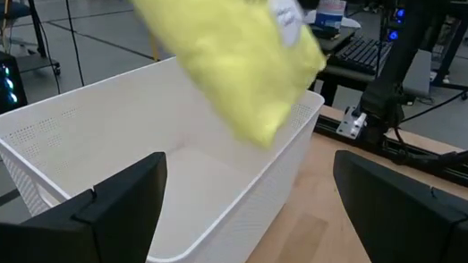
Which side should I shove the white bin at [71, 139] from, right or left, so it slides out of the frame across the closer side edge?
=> Right.
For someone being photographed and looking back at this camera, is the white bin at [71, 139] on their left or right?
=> Right.
